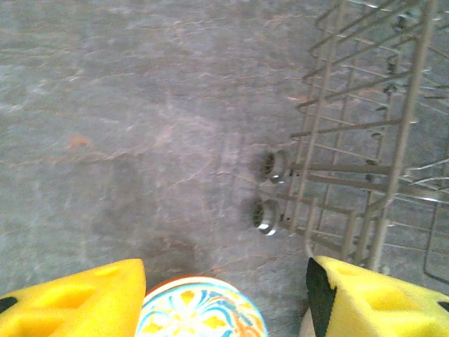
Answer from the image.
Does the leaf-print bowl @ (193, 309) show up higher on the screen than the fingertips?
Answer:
No.
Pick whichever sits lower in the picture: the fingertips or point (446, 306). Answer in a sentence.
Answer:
Point (446, 306) is lower in the picture.
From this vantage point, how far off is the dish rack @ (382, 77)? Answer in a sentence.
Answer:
It's 34.9 centimeters away.
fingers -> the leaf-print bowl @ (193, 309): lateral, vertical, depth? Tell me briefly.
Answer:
Looks like 2.7 centimeters left, 15.2 centimeters down and 10.0 centimeters forward.
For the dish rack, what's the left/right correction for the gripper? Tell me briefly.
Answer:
Probably 20.1 centimeters right.
